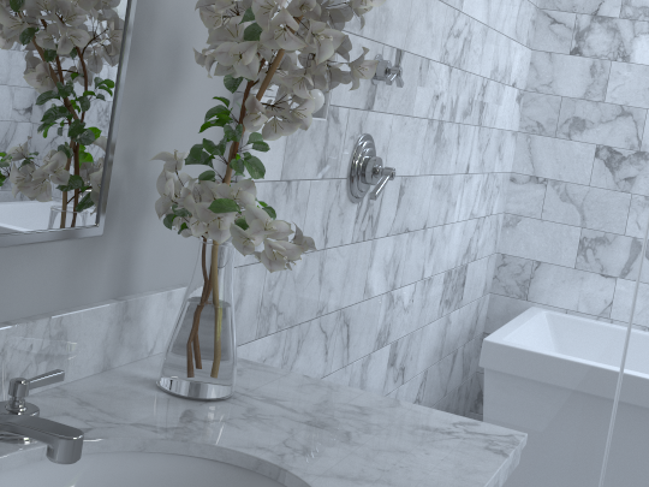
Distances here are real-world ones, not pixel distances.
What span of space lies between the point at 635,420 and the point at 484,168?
1.70 metres

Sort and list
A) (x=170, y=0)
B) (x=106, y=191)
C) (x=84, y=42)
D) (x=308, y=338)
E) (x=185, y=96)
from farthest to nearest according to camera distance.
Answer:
(x=308, y=338)
(x=185, y=96)
(x=170, y=0)
(x=106, y=191)
(x=84, y=42)

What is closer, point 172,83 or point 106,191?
point 106,191

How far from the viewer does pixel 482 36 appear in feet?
19.1

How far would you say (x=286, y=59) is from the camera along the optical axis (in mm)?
1597

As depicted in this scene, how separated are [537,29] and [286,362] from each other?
9.62 feet

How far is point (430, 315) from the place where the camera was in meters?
5.35

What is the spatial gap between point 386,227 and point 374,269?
227 millimetres

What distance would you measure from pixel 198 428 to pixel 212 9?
60 cm

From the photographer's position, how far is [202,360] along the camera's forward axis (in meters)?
1.60

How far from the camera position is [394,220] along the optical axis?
5.14m

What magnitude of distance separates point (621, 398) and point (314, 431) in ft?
11.5

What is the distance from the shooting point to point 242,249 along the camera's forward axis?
149 cm

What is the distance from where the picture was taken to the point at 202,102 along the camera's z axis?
183cm

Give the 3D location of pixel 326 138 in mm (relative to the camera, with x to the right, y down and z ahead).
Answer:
(9, -491, 4976)

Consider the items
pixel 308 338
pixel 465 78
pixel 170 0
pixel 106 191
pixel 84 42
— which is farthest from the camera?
pixel 465 78

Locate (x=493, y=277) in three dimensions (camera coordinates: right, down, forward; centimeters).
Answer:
(95, 19, 603)

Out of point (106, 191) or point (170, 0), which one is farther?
point (170, 0)

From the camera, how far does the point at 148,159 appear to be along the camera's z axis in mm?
1706

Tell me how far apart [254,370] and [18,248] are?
0.52m

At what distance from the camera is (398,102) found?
526cm

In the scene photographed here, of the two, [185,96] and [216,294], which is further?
[185,96]

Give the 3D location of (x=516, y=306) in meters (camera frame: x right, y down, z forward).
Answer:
(1.06, 0.34, 5.92)
